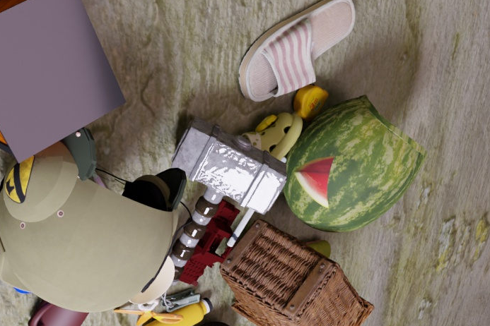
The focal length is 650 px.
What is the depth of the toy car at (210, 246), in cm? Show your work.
Edges: (235, 206), (191, 285)
Real span ≈ 16.2 cm
Span in pixels = √((235 - 191)² + (285 - 206)²) = 90 px
Depth = focal length · real span / span in pixels = 650 · 16.2 / 90 = 117.0 cm
